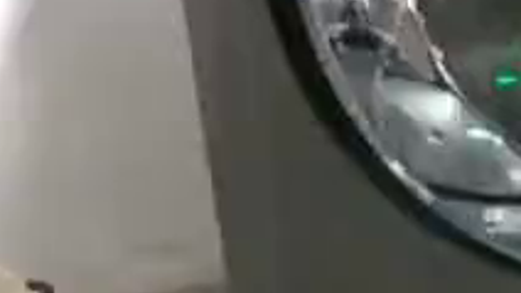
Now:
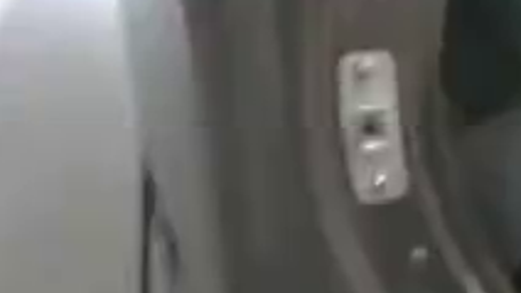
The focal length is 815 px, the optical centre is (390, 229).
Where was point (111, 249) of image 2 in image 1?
[188, 71]
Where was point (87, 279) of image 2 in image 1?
[166, 96]
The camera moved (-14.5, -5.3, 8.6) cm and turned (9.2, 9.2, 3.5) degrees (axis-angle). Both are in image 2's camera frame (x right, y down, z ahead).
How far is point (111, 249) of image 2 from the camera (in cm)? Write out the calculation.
In image 1: (188, 71)
Lens distortion: small
Corrected for the turn = (188, 71) rotated by (-9.2, -9.2, -3.5) degrees = (41, 216)
Parallax in x = 41 - 111 = -70 px
Pixels from centre = 41 - 390 = -349 px
Depth = (focal length * move right - pixels from centre * move ahead) / parallax = (815 * (-14.5) - (-349) * 8.6) / (-70) = (-11817.5 - (-3001.4)) / (-70) = -8816.1 / (-70) = 125.9 cm
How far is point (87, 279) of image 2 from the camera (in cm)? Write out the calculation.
In image 1: (166, 96)
Lens distortion: small
Corrected for the turn = (166, 96) rotated by (-9.2, -9.2, -3.5) degrees = (17, 243)
Parallax in x = 17 - 87 = -70 px
Pixels from centre = 17 - 390 = -373 px
Depth = (focal length * move right - pixels from centre * move ahead) / parallax = (815 * (-14.5) - (-373) * 8.6) / (-70) = (-11817.5 - (-3207.8)) / (-70) = -8609.7 / (-70) = 123.0 cm
